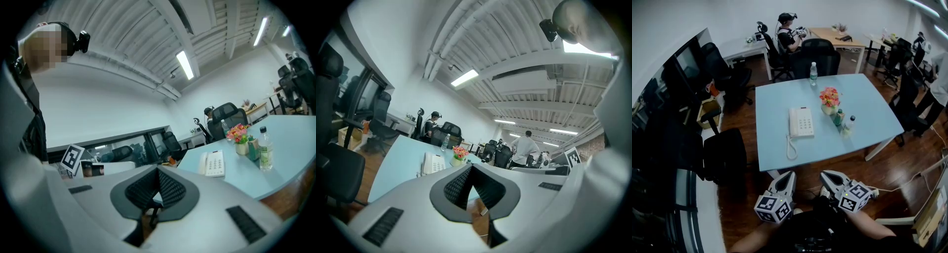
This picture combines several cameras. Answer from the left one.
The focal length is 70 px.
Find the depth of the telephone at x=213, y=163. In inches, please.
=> 14.8
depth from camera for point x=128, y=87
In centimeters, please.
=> 205.8
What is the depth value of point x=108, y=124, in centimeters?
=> 128.3
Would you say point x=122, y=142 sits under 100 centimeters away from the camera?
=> nope
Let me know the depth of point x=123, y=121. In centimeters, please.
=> 155.6
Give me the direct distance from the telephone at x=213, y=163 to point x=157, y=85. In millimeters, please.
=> 2244
